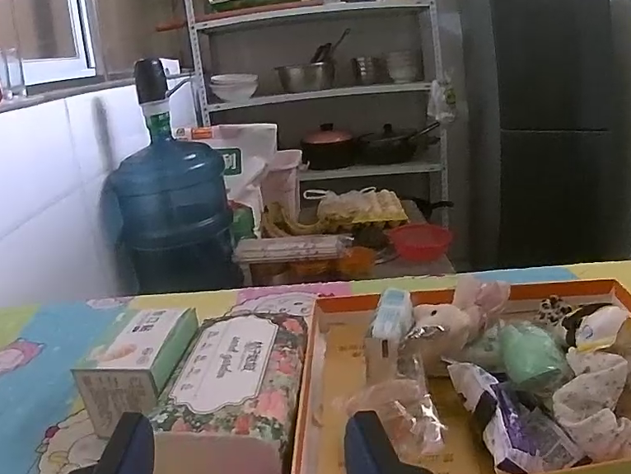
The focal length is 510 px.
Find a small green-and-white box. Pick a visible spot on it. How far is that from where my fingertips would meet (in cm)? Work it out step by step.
Where the fingertips would meet: pixel (257, 428), depth ≈ 12.9 cm
Small green-and-white box: pixel (136, 365), depth ≈ 33.1 cm
Ahead = object depth - fingertip depth = 33.1 - 12.9 = 20.2 cm
Right of the fingertips ≈ -7.9 cm
Down from the fingertips ≈ 1.5 cm
Total distance = sqrt(ahead^2 + right^2 + down^2) = sqrt(20.2^2 + (-7.9)^2 + 1.5^2) = 21.7 cm
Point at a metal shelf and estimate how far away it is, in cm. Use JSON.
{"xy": [320, 94], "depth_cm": 198.0}
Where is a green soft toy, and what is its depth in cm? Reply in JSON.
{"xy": [531, 360], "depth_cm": 29.7}
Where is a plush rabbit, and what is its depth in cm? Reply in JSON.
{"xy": [457, 322], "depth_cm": 31.8}
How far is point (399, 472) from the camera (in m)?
0.092
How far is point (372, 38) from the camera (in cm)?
210.3
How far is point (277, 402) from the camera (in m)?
0.298
